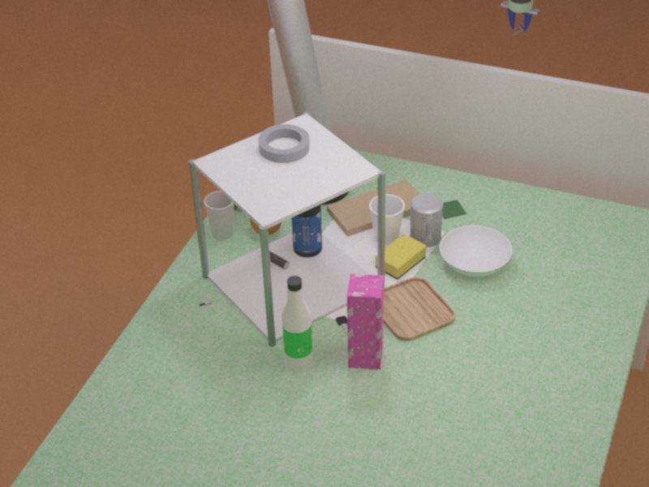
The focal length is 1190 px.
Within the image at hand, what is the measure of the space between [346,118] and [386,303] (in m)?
0.678

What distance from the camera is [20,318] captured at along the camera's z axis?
11.583 feet

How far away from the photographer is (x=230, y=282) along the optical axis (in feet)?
8.875

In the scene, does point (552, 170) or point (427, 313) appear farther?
point (552, 170)

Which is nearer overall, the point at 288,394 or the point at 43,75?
the point at 288,394

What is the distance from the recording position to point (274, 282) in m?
2.701

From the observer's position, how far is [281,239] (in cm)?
281.5

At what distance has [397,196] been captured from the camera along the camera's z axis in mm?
2914

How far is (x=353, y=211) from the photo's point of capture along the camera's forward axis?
2872mm

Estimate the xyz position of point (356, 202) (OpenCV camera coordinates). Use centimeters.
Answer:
(7.8, -10.0, 289.8)

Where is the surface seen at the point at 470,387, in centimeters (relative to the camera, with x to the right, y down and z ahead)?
(29.9, 29.6, 245.2)

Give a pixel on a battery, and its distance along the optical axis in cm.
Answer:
(278, 260), 272.8 cm

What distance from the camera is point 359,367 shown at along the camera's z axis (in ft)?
8.195

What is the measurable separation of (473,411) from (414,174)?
0.800 metres

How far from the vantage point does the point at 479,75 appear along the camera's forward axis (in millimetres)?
2909

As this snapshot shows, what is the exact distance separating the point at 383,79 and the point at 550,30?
1908mm

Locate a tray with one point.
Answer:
[414,309]

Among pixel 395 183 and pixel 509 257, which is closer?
pixel 509 257

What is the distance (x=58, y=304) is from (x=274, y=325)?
125.4 centimetres
